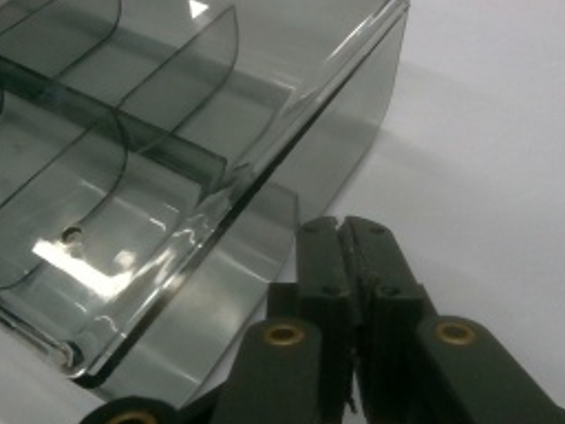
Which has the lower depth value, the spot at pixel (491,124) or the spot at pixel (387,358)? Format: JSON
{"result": "spot at pixel (387,358)"}
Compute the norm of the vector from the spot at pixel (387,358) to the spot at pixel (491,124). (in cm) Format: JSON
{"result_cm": 12.9}
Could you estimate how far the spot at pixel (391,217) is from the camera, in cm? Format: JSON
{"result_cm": 14.9}
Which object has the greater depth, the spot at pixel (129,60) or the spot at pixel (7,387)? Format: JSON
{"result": "spot at pixel (129,60)"}
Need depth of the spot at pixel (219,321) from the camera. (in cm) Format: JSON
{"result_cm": 12.5}
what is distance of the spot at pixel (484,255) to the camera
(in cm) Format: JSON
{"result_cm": 14.0}
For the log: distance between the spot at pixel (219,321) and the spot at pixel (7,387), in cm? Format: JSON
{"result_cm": 5.6}
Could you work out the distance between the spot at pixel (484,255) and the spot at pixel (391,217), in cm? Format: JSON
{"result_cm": 2.9}
